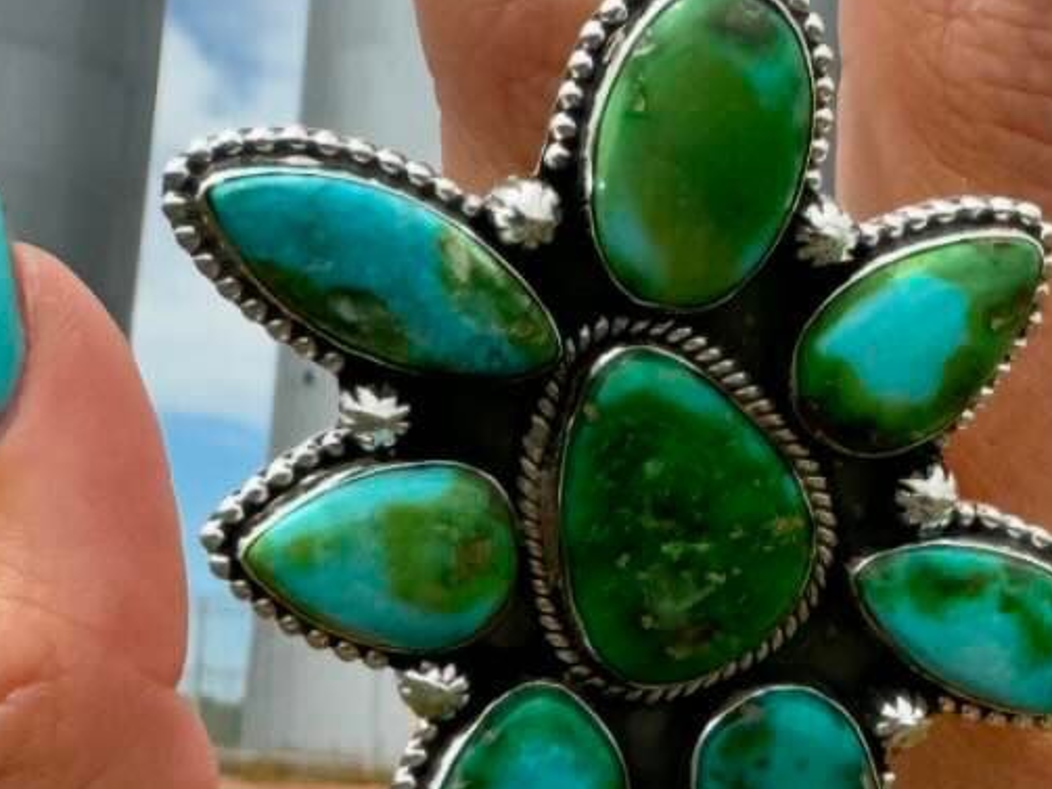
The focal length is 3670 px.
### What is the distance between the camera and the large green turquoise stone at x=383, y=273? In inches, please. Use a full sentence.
In camera coordinates, the large green turquoise stone at x=383, y=273 has a depth of 8.6 inches.

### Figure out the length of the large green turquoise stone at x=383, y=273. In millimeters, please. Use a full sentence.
The physical length of the large green turquoise stone at x=383, y=273 comes to roughly 22 millimeters.

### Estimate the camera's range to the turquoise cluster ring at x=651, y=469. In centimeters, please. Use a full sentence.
Measured from the camera, the turquoise cluster ring at x=651, y=469 is 22.3 centimeters away.

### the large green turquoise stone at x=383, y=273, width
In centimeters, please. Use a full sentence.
The large green turquoise stone at x=383, y=273 is roughly 1.0 centimeters across.

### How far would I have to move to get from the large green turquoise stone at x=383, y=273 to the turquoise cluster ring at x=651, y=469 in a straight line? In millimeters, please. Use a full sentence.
A string stretched from the large green turquoise stone at x=383, y=273 to the turquoise cluster ring at x=651, y=469 would measure 20 millimeters.

